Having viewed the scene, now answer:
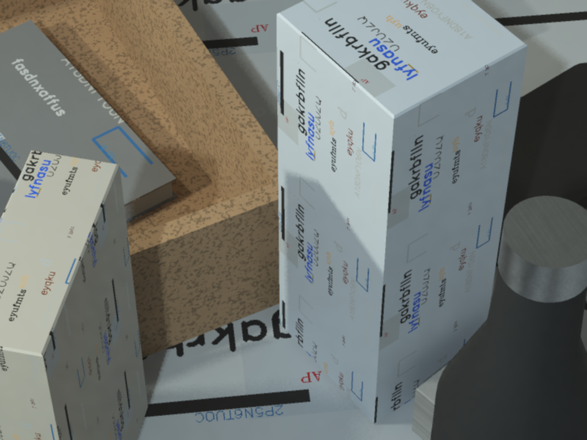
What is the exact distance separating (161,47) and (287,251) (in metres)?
0.16

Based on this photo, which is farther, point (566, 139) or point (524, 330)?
point (566, 139)

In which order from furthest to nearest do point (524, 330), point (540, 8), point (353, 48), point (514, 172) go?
point (540, 8) → point (514, 172) → point (353, 48) → point (524, 330)

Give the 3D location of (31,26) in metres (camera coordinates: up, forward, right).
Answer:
(0.106, 0.889, -0.143)

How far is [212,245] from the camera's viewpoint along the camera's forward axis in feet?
2.39

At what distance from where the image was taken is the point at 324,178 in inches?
25.98

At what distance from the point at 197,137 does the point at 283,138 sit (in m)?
0.16

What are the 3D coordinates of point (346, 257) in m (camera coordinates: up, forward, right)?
(-0.015, 0.677, 0.022)

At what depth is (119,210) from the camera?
632mm

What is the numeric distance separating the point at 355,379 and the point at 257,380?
0.05 m

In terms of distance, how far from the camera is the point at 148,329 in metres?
0.75

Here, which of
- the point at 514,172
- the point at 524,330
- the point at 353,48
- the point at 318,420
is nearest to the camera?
the point at 524,330

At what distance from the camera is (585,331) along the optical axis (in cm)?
77.2

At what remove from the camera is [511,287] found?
513 millimetres

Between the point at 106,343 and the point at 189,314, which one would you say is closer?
the point at 106,343

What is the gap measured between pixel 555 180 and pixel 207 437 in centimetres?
22.9

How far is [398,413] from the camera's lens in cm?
74.1

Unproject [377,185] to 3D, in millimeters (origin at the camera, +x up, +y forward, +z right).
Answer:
(13, 625, 32)

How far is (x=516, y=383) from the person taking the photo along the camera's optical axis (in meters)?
0.54

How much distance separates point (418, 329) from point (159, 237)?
0.12 m

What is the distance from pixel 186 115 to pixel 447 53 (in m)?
0.25

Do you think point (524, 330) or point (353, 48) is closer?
point (524, 330)

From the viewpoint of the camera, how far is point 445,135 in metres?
0.62
